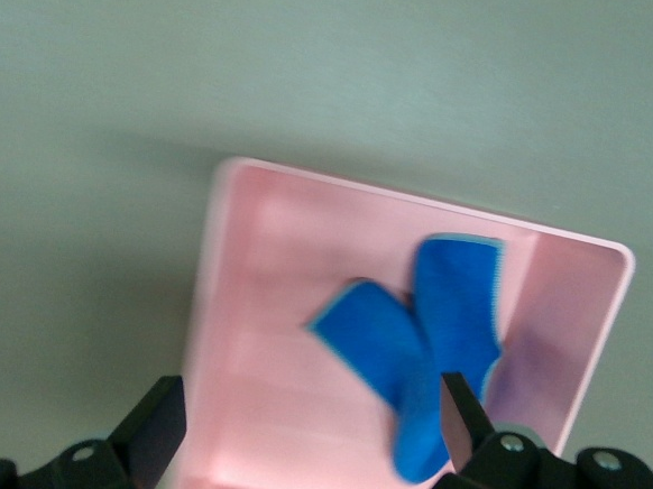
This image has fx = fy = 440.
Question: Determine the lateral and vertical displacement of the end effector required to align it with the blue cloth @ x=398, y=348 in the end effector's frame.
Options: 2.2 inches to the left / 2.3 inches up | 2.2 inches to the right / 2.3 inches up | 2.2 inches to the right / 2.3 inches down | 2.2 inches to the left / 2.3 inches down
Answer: 2.2 inches to the right / 2.3 inches down

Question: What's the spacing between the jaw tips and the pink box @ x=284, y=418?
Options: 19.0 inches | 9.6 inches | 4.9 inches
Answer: 9.6 inches

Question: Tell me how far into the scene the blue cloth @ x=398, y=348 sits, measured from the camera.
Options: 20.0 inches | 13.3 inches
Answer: 13.3 inches

